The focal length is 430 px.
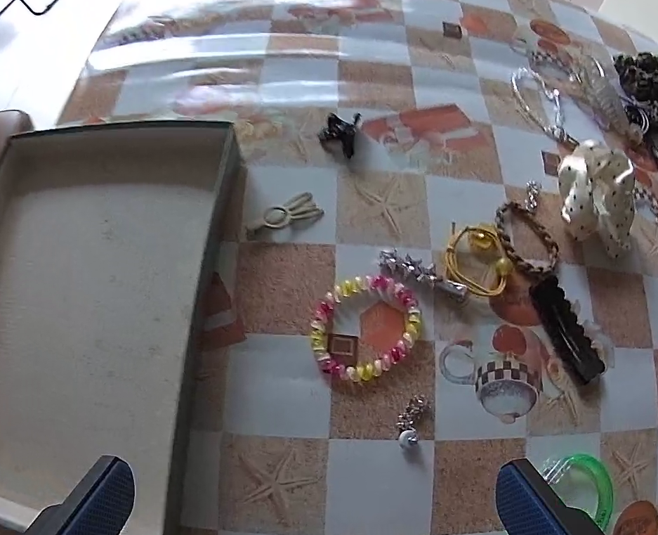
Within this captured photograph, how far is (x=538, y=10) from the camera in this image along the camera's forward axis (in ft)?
1.378

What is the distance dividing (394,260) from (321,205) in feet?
0.213

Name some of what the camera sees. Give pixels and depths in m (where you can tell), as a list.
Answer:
- cream polka-dot bow [596,193]: 0.286 m
- leopard scrunchie [649,77]
- shallow grey tray [76,306]: 0.265 m
- pink-yellow bead bracelet [366,335]
- black hair clip [568,330]: 0.275 m

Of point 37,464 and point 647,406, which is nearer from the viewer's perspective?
point 37,464

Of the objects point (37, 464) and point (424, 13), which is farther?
point (424, 13)

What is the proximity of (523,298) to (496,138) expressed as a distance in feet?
0.468

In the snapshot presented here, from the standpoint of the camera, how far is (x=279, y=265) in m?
0.287

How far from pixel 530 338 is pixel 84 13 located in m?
1.797

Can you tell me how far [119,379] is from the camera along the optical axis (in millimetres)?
249

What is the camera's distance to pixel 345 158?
12.72 inches

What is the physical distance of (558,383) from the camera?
0.264 metres

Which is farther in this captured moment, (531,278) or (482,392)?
(531,278)

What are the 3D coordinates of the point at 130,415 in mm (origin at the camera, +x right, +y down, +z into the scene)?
(-125, 90, 241)

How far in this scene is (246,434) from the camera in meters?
0.244

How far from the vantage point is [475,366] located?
10.48 inches

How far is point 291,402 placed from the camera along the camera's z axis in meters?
0.253

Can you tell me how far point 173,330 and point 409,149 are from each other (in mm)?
220

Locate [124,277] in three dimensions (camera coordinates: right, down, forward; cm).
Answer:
(-14.0, 0.3, 27.5)
